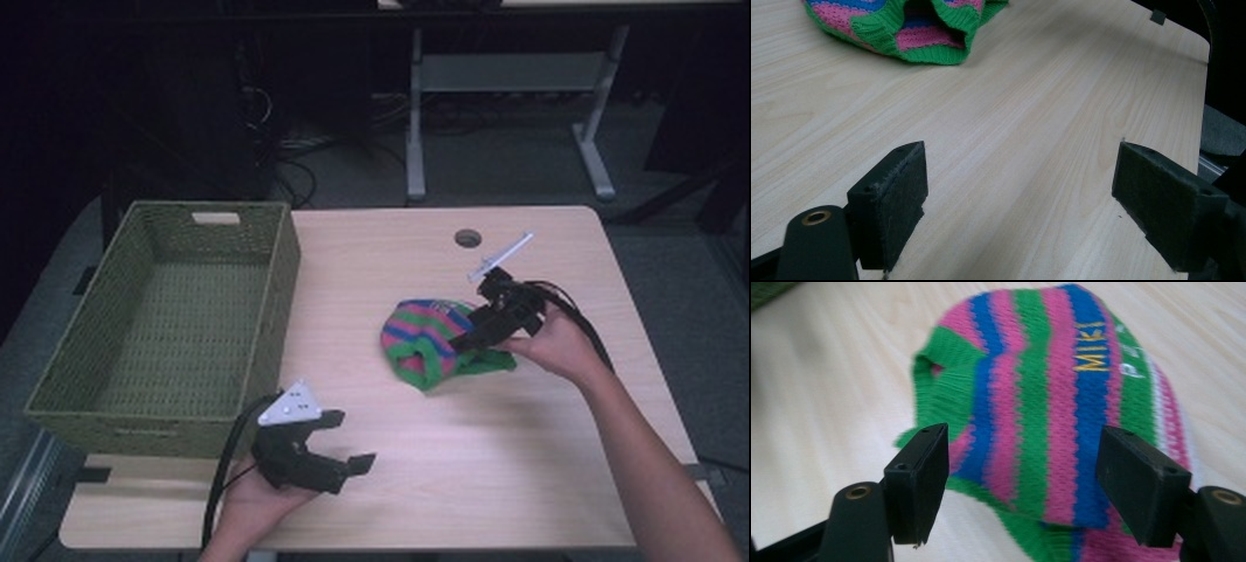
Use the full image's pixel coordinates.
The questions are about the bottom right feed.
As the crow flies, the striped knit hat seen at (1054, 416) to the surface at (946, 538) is 9.8 centimeters.
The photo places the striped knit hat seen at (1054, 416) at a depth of 12.6 centimeters.
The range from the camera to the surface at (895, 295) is 22.0 centimeters.
